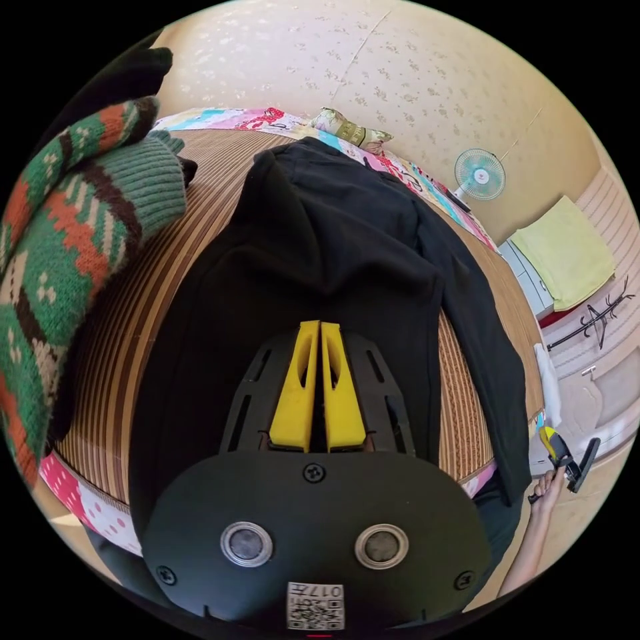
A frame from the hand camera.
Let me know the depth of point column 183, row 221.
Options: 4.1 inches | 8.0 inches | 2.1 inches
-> 8.0 inches
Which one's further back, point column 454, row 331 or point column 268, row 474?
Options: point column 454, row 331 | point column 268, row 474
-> point column 454, row 331
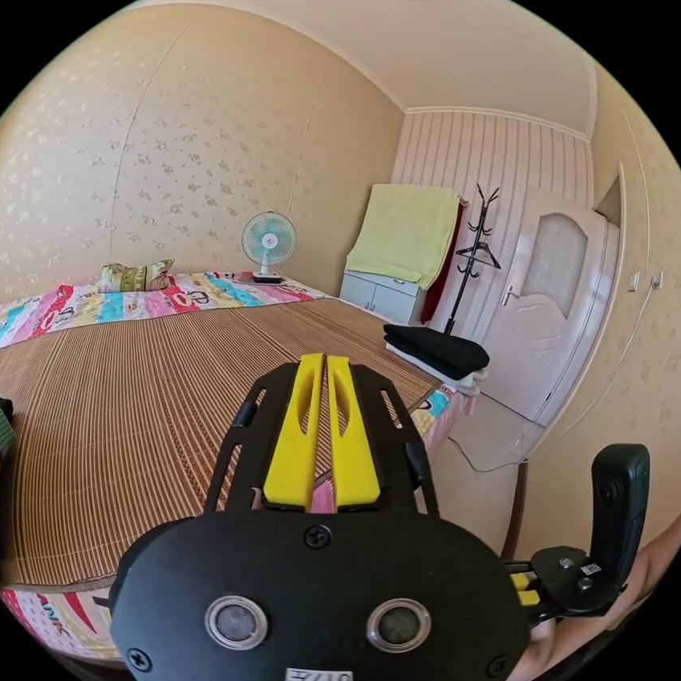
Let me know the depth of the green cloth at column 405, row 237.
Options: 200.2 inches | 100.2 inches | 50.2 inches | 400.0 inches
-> 100.2 inches
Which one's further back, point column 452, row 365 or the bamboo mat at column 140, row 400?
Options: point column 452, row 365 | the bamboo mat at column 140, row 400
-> point column 452, row 365
